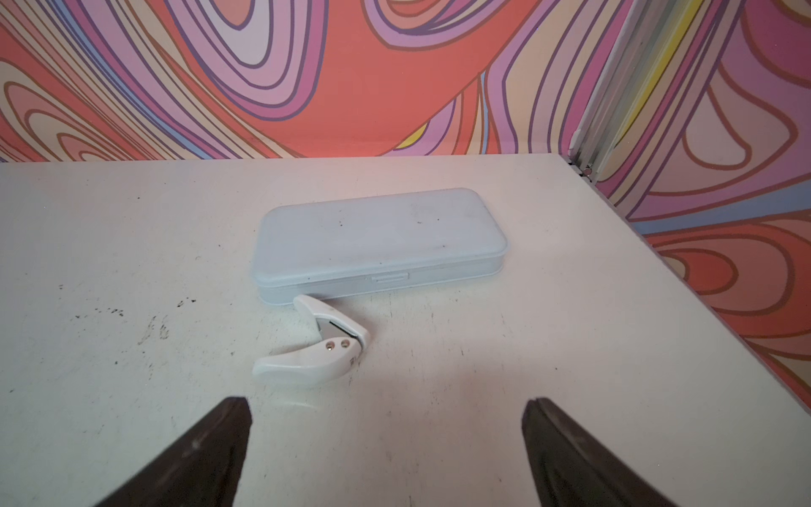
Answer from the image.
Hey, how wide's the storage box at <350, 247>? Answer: approximately 85 mm
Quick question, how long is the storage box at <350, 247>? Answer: approximately 199 mm
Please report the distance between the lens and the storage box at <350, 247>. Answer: approximately 220 mm
